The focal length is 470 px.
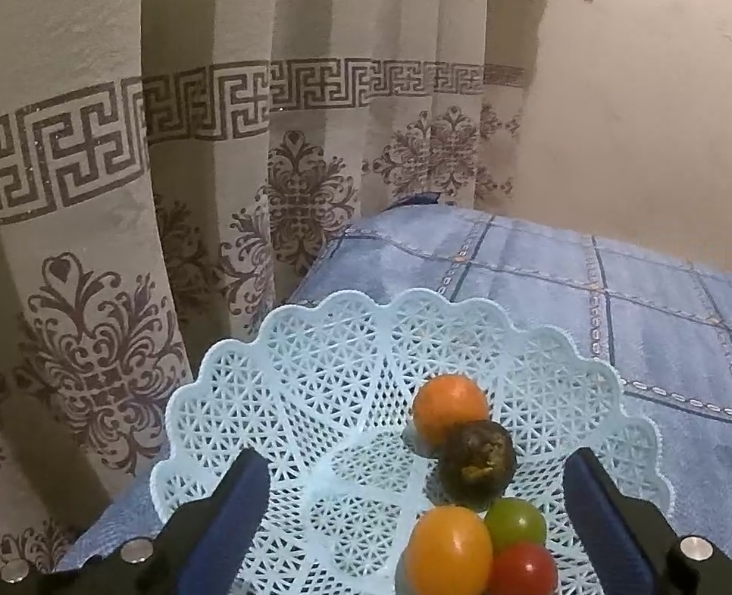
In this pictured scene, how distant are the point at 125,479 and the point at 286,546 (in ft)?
0.42

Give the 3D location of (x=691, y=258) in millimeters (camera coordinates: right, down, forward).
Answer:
(819, -118, 974)

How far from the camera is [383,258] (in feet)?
1.34

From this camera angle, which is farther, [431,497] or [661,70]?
[661,70]

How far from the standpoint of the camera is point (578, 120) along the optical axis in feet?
3.22

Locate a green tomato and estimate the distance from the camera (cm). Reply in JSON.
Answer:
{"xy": [516, 521], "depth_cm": 16.7}

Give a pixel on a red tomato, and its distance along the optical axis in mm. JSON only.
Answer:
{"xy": [523, 577], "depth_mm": 139}

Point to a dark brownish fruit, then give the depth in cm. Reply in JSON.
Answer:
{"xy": [477, 460], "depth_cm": 19.2}

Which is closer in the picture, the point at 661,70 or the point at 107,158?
the point at 107,158

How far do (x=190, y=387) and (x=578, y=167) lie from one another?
1.08 metres

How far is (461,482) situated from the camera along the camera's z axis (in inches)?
7.52

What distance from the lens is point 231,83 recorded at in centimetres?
25.5

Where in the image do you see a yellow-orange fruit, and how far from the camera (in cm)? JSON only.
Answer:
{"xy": [448, 555], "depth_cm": 15.0}

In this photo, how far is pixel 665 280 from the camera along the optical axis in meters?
0.41

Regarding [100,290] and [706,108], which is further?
[706,108]

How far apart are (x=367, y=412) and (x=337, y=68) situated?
1.018 ft

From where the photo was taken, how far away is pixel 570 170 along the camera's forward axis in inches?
40.89

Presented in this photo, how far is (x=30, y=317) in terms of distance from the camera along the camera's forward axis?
0.19 m

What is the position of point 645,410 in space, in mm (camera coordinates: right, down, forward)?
(179, 70, 254)

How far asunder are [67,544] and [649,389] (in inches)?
17.51

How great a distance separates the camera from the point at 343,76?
1.313 feet
